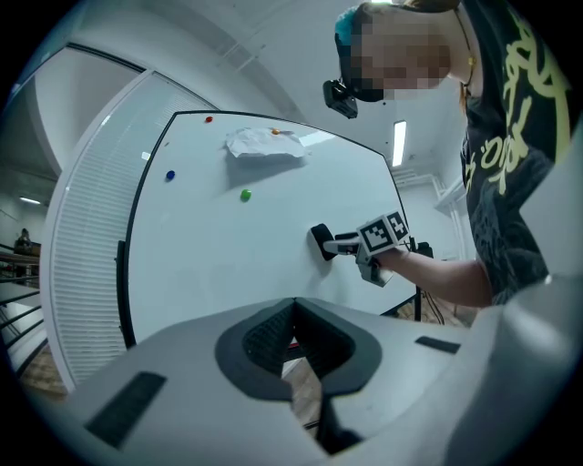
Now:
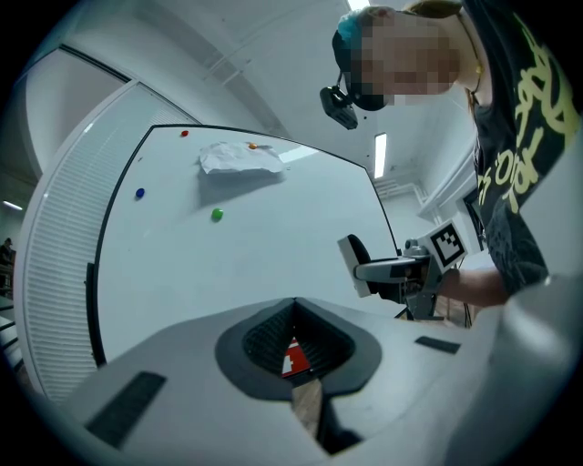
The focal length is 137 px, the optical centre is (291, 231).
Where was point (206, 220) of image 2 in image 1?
[234, 202]
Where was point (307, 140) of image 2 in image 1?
[323, 125]
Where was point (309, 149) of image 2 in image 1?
[327, 134]
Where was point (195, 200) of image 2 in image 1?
[224, 182]
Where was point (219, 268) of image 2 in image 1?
[248, 243]
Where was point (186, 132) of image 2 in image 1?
[210, 118]
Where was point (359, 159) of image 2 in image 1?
[377, 146]
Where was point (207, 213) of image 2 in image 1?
[236, 194]
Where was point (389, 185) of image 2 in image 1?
[407, 174]
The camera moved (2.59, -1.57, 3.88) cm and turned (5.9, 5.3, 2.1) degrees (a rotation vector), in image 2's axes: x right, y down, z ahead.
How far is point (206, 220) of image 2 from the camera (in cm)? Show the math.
In image 1: (234, 202)
Lens distortion: too large to triangulate
Depth ≈ 32.8 cm
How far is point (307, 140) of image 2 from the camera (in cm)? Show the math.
In image 1: (323, 125)
Lens distortion: too large to triangulate
Depth ≈ 206.1 cm
